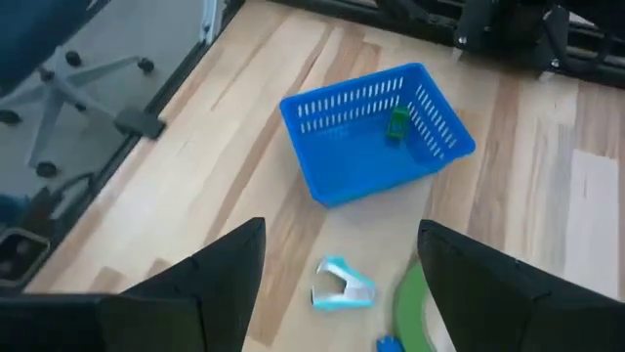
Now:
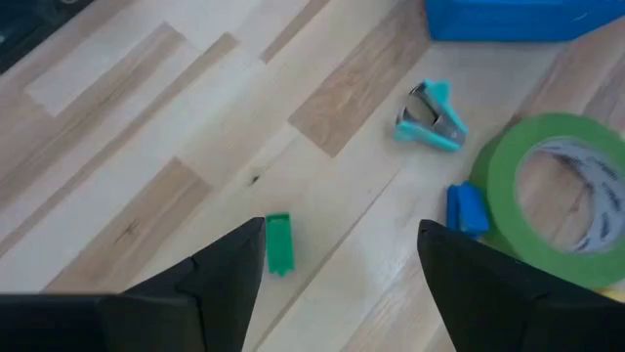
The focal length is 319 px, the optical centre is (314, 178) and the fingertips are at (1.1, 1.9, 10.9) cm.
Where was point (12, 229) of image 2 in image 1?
out of view
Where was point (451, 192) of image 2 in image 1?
[378, 345]
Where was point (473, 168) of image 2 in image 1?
[392, 314]
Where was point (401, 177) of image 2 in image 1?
[335, 347]
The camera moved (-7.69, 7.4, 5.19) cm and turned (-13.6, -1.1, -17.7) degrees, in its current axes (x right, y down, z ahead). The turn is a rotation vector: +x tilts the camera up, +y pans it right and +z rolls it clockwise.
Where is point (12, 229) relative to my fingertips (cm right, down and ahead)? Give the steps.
Match in image 1: out of view, so can't triangulate
Estimated depth ~ 21.4 cm
Right of the camera ~ -20.5 cm
Down from the camera ~ 3.4 cm
Offset = (right, down, depth) - fingertips = (-20.5, 3.4, 21.4) - (1.1, 1.9, 10.9) = (-21.6, 1.5, 10.5) cm
Is that point where the fingertips would close? no
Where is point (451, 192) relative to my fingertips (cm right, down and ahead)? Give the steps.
Match in image 1: (378, 345)
Lens distortion: small
Without the rotation = (378, 345) rotated by (13.6, 1.1, 17.7) degrees = (340, 270)
Parallax in x = 340 - 451 = -111 px
Pixels from centre = 340 - 314 = 26 px
Depth = (focal length * move right - pixels from centre * move ahead) / parallax = (319 * (-7.69) - 26 * 5.19) / (-111) = (-2453.11 - 134.94) / (-111) = -2588.05 / (-111) = 23.3 cm
Right of the camera = (x - centre x) * depth / focal length = (451 - 314) * 23.3 / 319 = 10.0 cm
Down from the camera = (y - centre y) * depth / focal length = (192 - 178) * 23.3 / 319 = 1.0 cm
Offset = (right, down, depth) - fingertips = (10.0, 1.0, 23.3) - (1.1, 1.9, 10.9) = (8.9, -0.9, 12.4) cm
Is that point where the fingertips would close? no
